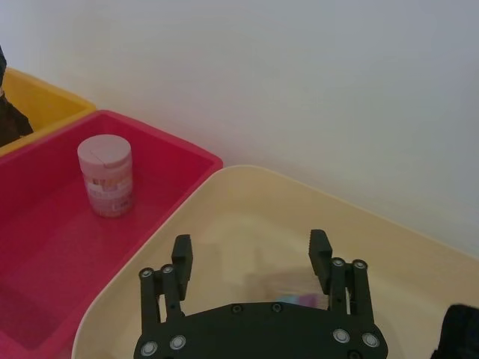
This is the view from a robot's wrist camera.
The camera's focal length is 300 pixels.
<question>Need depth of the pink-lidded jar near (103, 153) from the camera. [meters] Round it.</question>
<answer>0.29 meters</answer>
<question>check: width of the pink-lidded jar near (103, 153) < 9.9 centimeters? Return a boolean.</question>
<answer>true</answer>
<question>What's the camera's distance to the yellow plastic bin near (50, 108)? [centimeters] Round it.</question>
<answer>39 centimeters</answer>
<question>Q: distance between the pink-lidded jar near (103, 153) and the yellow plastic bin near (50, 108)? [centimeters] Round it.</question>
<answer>18 centimeters</answer>
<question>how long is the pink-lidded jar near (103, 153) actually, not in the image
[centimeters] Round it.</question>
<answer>9 centimeters</answer>
